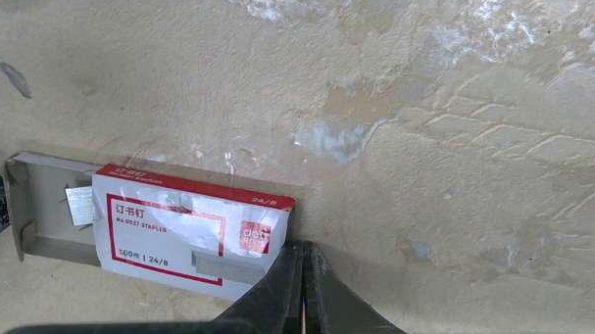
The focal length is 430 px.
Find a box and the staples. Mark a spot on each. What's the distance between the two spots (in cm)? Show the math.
Box: at (193, 234), depth ≈ 14.4 cm
Staples: at (78, 205), depth ≈ 15.2 cm
Gap across the image ≈ 4.5 cm
Depth gap = 15.2 - 14.4 = 0.8 cm
Total distance = √(gap across the image² + depth gap²) = √(4.5² + 0.8²) = 4.6 cm
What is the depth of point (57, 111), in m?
0.146
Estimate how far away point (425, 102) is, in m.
0.125
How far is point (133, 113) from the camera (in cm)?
14.2
